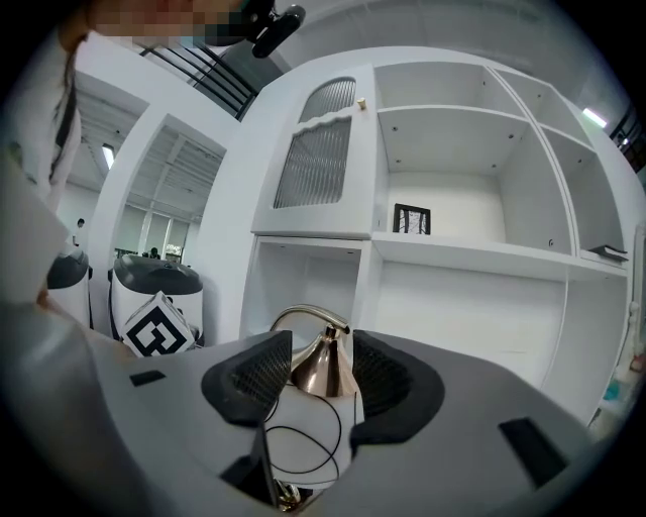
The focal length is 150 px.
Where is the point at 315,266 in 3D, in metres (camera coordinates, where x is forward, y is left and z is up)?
(0.574, 0.030, -0.041)

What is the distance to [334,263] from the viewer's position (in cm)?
53.9

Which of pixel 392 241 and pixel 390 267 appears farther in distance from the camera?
pixel 390 267

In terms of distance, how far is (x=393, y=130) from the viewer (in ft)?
1.049

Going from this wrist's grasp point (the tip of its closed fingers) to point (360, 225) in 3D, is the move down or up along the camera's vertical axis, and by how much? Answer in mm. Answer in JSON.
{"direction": "up", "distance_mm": 101}

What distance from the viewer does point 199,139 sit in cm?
115.2

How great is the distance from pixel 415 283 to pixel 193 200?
4.824 metres

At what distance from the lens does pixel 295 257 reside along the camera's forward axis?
1.688ft

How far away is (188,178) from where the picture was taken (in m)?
2.126

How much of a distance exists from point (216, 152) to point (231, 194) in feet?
3.245

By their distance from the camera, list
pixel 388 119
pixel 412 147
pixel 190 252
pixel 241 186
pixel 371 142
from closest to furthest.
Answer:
1. pixel 371 142
2. pixel 388 119
3. pixel 412 147
4. pixel 241 186
5. pixel 190 252

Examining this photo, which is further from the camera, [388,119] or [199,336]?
[199,336]

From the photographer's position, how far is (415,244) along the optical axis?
0.732 feet

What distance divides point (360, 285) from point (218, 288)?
1025 mm

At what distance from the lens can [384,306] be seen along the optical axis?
0.442 metres

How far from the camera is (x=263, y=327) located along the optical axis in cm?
40.1

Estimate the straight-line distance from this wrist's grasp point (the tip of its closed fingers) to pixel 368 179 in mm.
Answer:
254

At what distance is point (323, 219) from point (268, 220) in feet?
0.487

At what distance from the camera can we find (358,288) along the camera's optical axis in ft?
0.802

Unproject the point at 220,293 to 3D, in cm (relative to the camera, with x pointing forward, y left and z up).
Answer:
(88.2, 67.6, -25.2)

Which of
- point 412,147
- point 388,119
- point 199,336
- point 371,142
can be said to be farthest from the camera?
point 199,336

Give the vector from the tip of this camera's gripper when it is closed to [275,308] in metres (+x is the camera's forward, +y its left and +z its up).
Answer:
(0.337, 0.141, -0.111)

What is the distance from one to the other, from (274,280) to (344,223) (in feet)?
0.922

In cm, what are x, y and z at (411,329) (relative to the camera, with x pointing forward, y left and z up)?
(39.2, -26.1, -22.1)

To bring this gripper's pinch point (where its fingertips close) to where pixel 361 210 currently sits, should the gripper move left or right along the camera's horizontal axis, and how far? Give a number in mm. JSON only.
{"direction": "right", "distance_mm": 72}

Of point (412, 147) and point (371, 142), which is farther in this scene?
point (412, 147)

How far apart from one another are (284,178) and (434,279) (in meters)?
0.504
